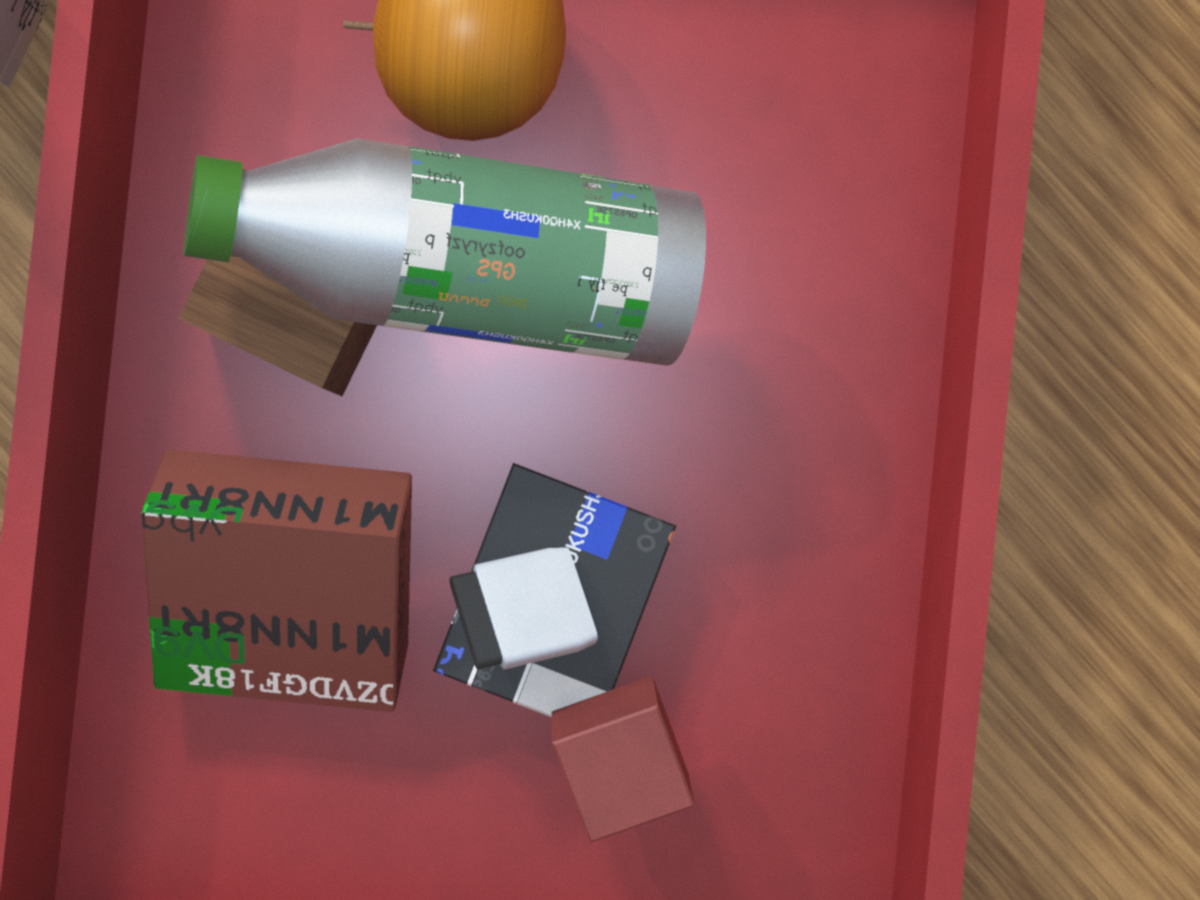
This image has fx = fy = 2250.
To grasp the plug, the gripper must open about 4.0 cm.
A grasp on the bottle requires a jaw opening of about 5.3 cm.
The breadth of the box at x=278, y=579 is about 8.2 cm.
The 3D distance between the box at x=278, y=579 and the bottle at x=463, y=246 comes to 12.3 cm.
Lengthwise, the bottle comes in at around 15.2 cm.
